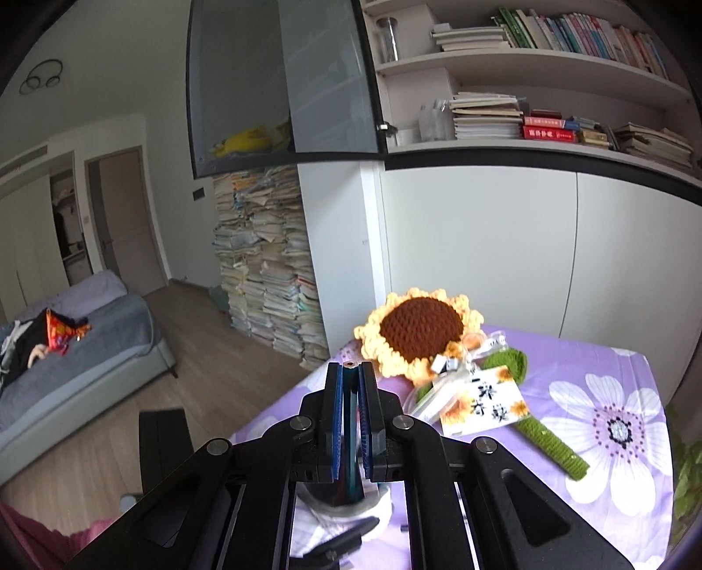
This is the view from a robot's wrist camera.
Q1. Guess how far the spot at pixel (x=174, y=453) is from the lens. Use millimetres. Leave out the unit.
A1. 84

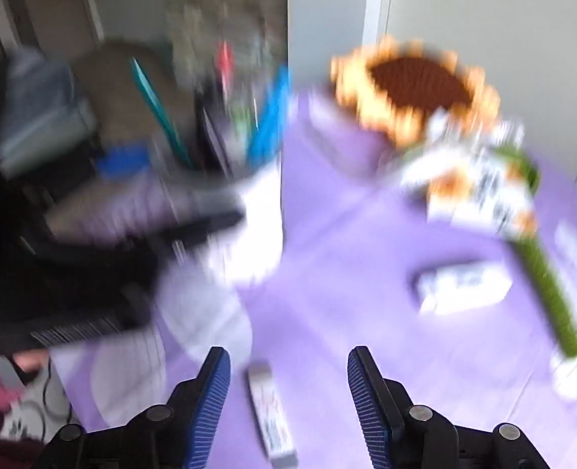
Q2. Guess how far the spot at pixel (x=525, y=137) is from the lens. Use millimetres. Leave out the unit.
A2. 485

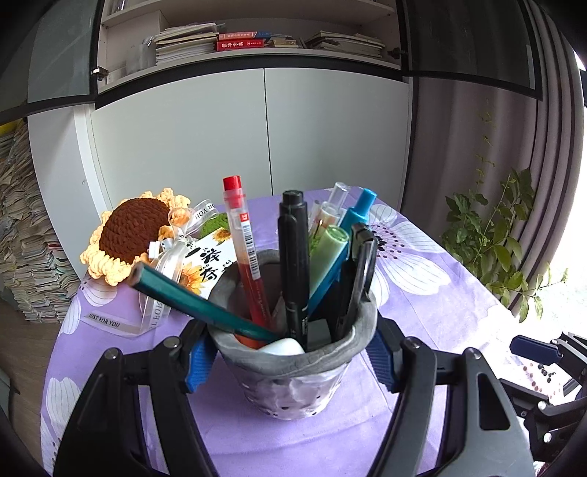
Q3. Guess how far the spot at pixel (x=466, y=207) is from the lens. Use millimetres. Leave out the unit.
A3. 416

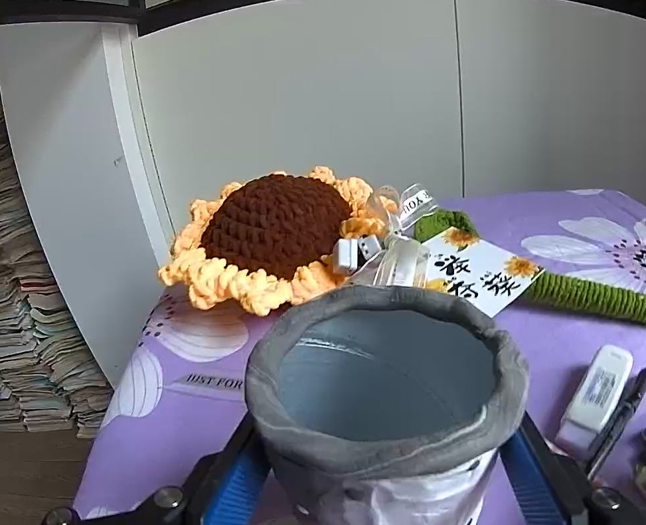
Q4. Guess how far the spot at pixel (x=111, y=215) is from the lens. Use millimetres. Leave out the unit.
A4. 606

